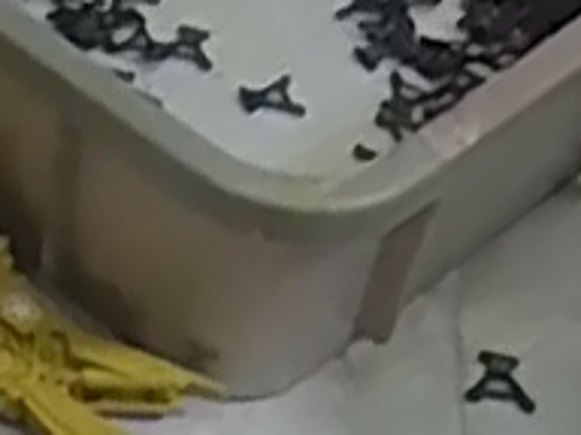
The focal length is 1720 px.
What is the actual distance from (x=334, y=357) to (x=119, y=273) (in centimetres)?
7.5

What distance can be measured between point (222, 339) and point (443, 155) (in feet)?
0.275

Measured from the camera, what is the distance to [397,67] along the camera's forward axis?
2.096ft

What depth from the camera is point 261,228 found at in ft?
1.446

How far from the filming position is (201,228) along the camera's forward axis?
1.507 feet

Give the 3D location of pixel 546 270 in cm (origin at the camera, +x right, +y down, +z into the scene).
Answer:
(8.4, 1.8, 58.7)

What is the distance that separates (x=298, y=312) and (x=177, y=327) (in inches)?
1.39

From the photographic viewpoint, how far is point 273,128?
612 millimetres

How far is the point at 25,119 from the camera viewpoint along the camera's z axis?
1.613ft

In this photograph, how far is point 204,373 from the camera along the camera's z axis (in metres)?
0.499

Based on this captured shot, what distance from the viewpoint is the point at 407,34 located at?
0.656m

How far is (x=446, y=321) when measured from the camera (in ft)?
1.832

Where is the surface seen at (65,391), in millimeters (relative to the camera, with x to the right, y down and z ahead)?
(-64, 50, 485)

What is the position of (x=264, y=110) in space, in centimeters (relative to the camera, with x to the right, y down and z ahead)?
(-0.9, -3.8, 61.2)

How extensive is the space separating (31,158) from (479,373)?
0.154 meters

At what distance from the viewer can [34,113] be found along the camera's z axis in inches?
19.14
